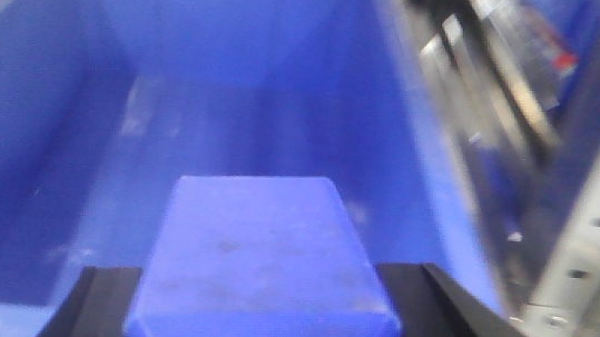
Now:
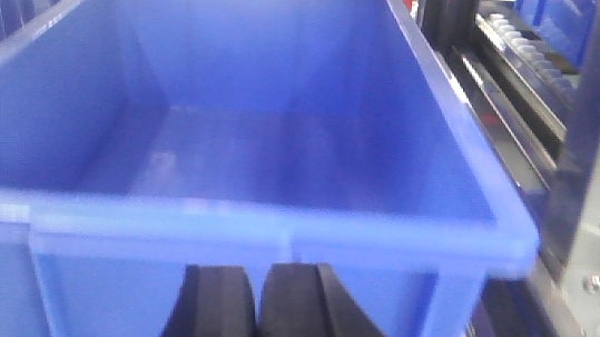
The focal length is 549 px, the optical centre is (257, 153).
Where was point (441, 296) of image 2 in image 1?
out of view
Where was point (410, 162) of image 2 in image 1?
[383, 191]
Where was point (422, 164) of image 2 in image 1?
[395, 204]
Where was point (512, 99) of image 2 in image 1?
[494, 72]
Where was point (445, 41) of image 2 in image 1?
out of view
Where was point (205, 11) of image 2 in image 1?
out of view
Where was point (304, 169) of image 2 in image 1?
[276, 161]
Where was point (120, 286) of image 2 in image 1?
out of view
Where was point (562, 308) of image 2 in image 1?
out of view
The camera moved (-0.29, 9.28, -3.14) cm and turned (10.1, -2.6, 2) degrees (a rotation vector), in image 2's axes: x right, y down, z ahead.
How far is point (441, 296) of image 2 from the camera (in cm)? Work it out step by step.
Match in image 1: out of view, so can't triangulate
Estimated depth ≈ 28.0 cm
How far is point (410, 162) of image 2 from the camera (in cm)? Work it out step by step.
Match in image 1: (383, 191)
Lens distortion: small
With the camera's turn undone = (383, 191) rotated by (-10.1, 2.6, -2) degrees = (417, 286)
Disparity in y = 286 − 162 = 124 px
Pixels from centre = 286 − 153 = 133 px
Depth = (focal length × move down − pixels from centre × move ahead) / disparity = (549 × 9.28 − 133 × (-3.14)) / 124 = (5094.72 − (-417.62)) / 124 = 5512.34 / 124 = 44.5 cm
